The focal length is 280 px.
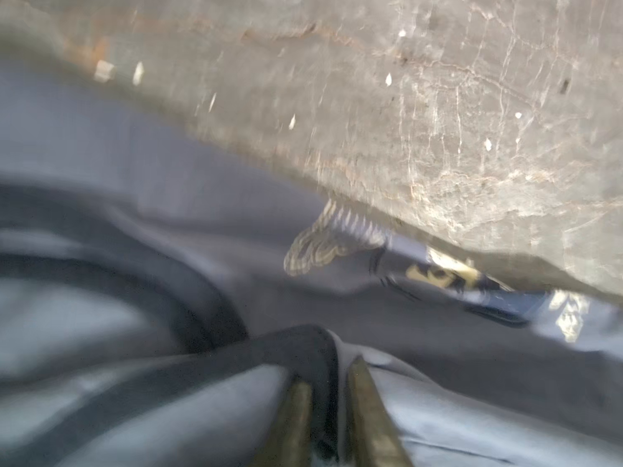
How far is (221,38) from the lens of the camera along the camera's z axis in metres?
0.137

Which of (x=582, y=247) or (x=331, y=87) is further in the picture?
(x=582, y=247)

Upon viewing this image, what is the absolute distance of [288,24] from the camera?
14.0cm

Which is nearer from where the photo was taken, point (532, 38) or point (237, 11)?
point (237, 11)

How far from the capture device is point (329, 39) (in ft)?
0.470

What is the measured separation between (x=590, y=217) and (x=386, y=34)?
180 millimetres

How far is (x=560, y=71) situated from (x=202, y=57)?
0.214 metres

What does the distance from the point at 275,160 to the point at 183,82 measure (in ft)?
0.180

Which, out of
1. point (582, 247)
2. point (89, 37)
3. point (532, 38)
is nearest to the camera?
point (89, 37)

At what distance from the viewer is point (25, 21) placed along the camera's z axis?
0.126 metres

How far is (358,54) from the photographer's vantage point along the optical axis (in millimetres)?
146

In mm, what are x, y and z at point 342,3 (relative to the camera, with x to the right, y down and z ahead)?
(17, -113, 142)

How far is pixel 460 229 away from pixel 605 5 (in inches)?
6.59

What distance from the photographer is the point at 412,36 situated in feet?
0.487

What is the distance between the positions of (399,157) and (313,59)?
0.068m

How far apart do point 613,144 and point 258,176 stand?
238mm

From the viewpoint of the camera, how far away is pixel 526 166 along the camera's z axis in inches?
6.62

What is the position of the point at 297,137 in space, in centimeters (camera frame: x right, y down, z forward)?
(-0.7, -4.8, 14.7)

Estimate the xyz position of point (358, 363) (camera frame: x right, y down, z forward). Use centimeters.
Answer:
(1.5, 3.7, 8.5)

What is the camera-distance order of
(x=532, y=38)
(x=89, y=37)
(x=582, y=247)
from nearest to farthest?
(x=89, y=37) → (x=532, y=38) → (x=582, y=247)

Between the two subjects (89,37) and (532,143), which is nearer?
(89,37)

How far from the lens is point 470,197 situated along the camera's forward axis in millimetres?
165

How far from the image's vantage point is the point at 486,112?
160mm
